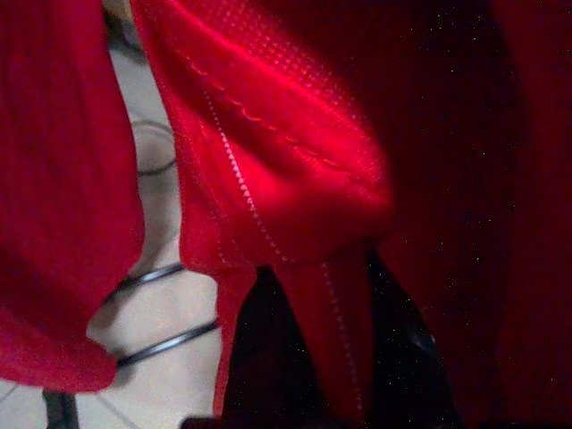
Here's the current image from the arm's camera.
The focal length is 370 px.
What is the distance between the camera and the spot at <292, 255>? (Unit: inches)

~2.4 in

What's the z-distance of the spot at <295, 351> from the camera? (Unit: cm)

~5.8 cm

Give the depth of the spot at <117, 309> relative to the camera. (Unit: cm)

~70.5 cm

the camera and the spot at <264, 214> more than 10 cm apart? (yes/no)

No

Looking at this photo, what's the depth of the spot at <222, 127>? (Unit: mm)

~64 mm

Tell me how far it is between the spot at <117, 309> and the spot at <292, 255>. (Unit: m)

~0.748 m

